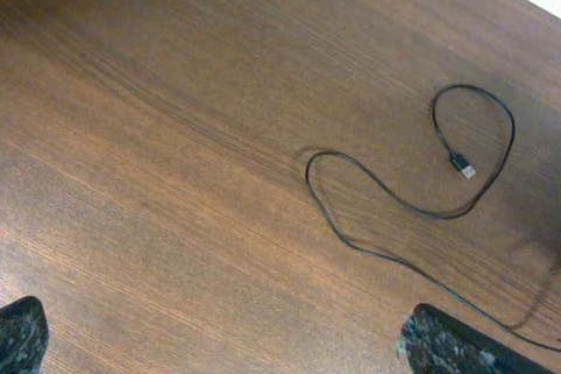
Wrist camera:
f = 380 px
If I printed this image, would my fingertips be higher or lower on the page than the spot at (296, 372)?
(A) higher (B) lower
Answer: (A) higher
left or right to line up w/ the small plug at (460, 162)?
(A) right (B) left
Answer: (A) right
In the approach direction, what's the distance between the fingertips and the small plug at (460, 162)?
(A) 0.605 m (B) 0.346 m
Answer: (B) 0.346 m
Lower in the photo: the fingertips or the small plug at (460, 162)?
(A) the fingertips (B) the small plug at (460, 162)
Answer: (A) the fingertips
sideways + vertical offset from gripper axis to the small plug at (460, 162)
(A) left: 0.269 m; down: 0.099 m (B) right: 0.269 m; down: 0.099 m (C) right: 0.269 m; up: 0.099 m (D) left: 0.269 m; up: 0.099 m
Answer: (B) right: 0.269 m; down: 0.099 m
